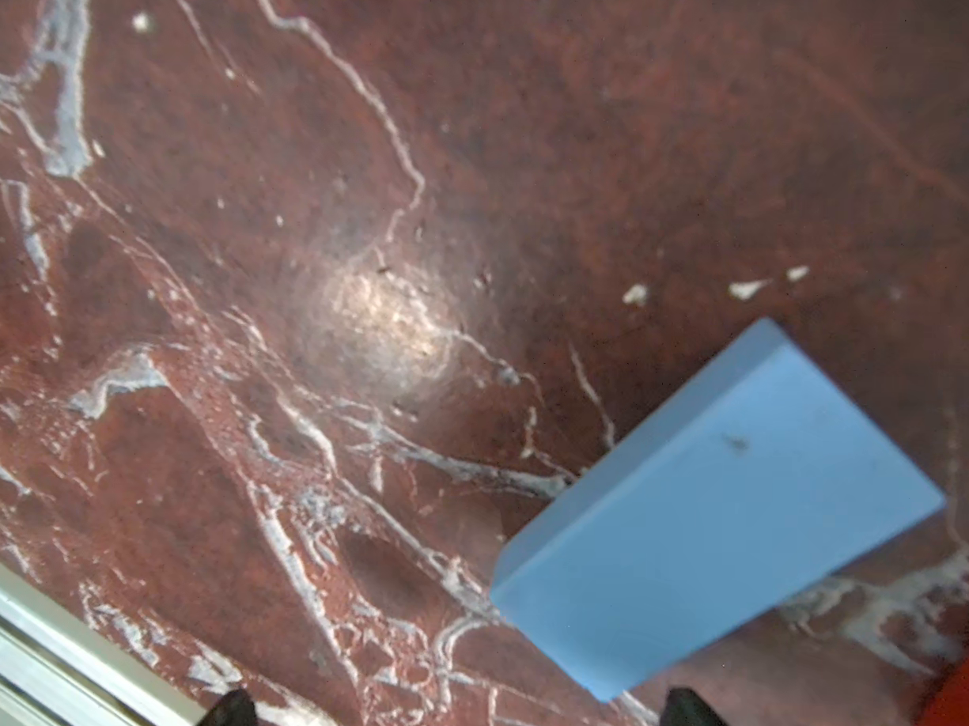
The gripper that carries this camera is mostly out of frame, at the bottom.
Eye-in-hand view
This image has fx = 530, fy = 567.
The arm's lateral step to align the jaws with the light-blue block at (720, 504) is 3.7 centimetres right.
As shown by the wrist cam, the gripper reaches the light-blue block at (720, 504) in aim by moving up.
